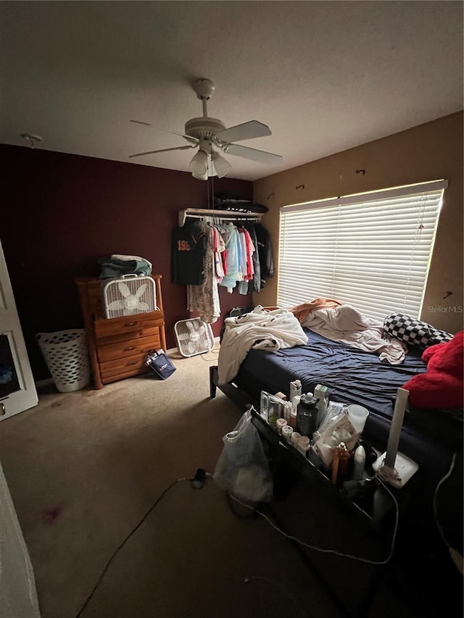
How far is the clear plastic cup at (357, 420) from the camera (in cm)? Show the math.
Opposite edges: (357, 404), (357, 433)
True span ≈ 12.9 cm
Span in pixels = 433 − 404 = 29 px
Focal length ≈ 250 px
Depth = focal length × true span ÷ span in pixels = 250 × 12.9 ÷ 29 = 111.2 cm
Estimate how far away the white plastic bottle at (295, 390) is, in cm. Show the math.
Opposite edges: (293, 381), (292, 401)
True span ≈ 11.6 cm
Span in pixels = √((293 − 292)² + (401 − 381)²) = 20 px
Depth = focal length × true span ÷ span in pixels = 250 × 11.6 ÷ 20 = 145.0 cm
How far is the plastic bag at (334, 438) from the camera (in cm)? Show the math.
Opposite edges: (315, 453), (353, 425)
True span ≈ 20.6 cm
Span in pixels = √((353 − 315)² + (453 − 425)²) = 47 px
Depth = focal length × true span ÷ span in pixels = 250 × 20.6 ÷ 47 = 109.6 cm
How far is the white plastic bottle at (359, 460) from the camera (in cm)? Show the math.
Opposite edges: (360, 444), (358, 480)
True span ≈ 14.6 cm
Span in pixels = √((360 − 358)² + (480 − 444)²) = 36 px
Depth = focal length × true span ÷ span in pixels = 250 × 14.6 ÷ 36 = 101.4 cm
